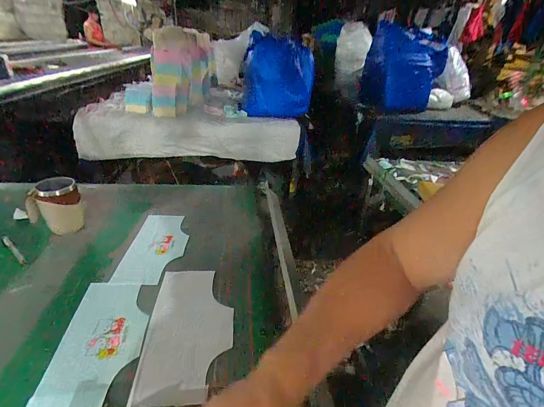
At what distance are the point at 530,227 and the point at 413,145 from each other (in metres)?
2.21

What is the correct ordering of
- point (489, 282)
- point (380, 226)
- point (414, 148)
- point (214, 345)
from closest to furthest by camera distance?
point (489, 282), point (214, 345), point (380, 226), point (414, 148)

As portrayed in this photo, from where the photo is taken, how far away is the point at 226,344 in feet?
1.75

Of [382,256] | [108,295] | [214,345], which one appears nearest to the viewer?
[382,256]

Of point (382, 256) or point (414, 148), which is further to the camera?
point (414, 148)

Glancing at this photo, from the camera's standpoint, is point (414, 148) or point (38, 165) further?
point (414, 148)

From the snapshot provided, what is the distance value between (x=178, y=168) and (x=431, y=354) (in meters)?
2.16

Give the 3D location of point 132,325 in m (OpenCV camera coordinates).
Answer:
(-0.259, 0.228, 0.554)

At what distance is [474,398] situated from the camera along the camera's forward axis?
0.26 metres

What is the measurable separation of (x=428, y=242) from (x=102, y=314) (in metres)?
0.59

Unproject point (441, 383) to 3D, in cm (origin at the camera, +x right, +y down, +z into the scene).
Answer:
(16.7, 17.7, 29.2)

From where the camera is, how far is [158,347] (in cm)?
51.0

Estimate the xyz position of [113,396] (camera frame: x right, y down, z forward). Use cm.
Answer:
(-23.8, 28.9, 44.5)

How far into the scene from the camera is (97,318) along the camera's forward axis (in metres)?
0.56

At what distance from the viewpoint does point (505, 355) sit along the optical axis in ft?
0.73

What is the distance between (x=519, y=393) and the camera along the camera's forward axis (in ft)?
0.71

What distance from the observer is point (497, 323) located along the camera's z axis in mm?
231

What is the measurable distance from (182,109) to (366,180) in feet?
4.50

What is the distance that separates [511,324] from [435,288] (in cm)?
17.7

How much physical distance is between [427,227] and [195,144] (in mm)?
1636

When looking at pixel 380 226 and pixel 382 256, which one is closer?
pixel 382 256

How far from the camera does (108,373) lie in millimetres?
473

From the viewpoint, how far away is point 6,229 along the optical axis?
774 mm
